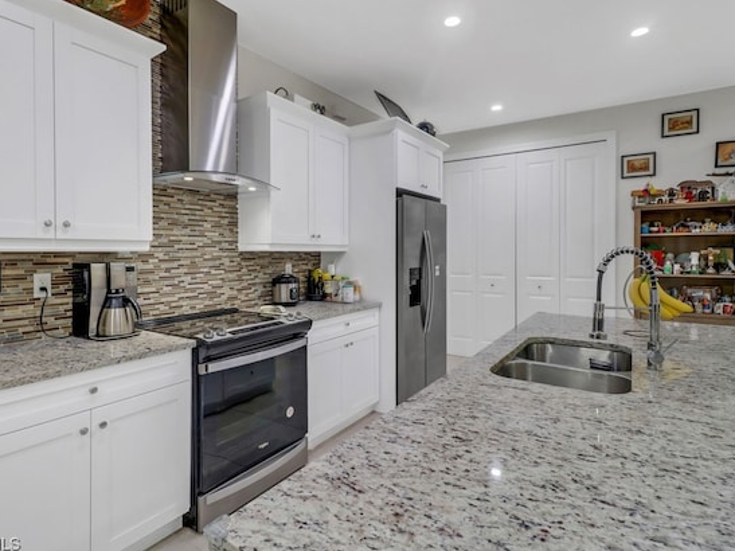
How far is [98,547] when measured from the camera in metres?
1.57

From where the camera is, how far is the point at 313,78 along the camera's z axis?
3.45 metres

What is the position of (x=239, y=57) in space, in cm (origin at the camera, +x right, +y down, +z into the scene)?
(-89, -152, 290)

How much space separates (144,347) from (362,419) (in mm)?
1958

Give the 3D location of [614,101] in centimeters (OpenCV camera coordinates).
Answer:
(238, -168, 411)

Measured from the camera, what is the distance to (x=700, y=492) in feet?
2.33

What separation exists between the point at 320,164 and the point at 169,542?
245cm

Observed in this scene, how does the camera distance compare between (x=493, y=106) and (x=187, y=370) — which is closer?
(x=187, y=370)

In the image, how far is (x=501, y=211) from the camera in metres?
4.93

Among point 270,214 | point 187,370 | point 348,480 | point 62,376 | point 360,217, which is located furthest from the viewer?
point 360,217

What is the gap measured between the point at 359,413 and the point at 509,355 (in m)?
1.79

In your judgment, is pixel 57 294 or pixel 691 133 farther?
pixel 691 133

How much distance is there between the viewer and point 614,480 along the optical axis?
75 centimetres

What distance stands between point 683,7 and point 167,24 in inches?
119

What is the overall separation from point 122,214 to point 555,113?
426 cm

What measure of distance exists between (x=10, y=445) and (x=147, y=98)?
1.55m

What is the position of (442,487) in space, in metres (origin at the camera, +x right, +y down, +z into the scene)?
(0.13, 0.36, 0.71)

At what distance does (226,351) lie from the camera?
1961 mm

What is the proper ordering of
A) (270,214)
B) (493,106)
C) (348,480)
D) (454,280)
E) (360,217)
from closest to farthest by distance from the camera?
1. (348,480)
2. (270,214)
3. (360,217)
4. (493,106)
5. (454,280)

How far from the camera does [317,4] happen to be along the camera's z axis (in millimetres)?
2422

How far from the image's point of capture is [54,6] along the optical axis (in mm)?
1626

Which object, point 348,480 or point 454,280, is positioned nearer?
point 348,480

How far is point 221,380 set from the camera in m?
1.95
